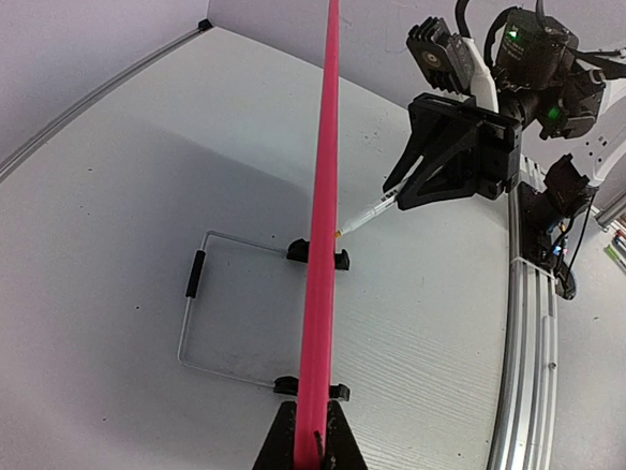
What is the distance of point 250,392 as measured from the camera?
332 millimetres

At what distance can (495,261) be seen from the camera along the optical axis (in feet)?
1.741

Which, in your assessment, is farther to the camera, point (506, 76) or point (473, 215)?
point (473, 215)

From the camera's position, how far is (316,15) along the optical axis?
659mm

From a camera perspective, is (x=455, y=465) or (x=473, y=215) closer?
(x=455, y=465)

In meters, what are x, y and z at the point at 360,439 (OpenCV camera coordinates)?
(0.048, 0.208, 0.331)

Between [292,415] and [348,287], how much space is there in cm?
35.3

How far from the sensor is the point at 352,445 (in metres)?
0.070

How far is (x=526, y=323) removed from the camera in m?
0.465

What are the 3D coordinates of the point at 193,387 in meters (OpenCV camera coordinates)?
(-0.115, 0.147, 0.318)

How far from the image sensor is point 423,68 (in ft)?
0.788

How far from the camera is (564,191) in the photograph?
0.494m

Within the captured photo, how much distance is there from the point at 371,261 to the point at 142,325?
0.283 metres

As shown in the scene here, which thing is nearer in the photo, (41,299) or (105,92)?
(41,299)

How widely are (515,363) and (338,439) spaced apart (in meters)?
0.461

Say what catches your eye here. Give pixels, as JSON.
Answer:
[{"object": "wire stand", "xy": [194, 320]}]

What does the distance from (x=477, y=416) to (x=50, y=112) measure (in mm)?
744

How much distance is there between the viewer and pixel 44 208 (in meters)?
0.368
